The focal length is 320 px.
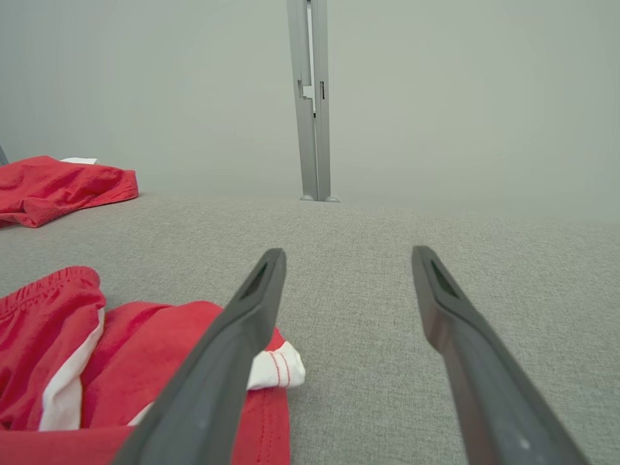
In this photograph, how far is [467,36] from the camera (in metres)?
0.560

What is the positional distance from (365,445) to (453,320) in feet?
0.473

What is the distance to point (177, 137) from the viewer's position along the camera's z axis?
837 mm

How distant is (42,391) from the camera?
172 millimetres

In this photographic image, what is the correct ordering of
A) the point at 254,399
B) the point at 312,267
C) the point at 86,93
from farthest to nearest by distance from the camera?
1. the point at 86,93
2. the point at 312,267
3. the point at 254,399

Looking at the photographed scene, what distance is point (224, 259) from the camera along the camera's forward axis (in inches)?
13.25

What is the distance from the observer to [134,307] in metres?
0.250

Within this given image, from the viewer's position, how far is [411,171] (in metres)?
0.711

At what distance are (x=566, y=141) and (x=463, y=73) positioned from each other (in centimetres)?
25.1

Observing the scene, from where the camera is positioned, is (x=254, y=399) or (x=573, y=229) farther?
(x=573, y=229)

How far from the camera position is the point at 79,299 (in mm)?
239

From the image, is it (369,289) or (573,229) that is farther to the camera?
(573,229)

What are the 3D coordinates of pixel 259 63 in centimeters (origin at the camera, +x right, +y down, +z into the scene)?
(-10.9, -36.6, 69.3)

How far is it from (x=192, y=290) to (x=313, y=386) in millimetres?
148

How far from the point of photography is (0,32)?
2.712ft

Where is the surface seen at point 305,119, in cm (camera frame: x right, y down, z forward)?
(-1.0, -25.6, 72.5)

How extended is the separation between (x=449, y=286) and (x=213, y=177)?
849 millimetres
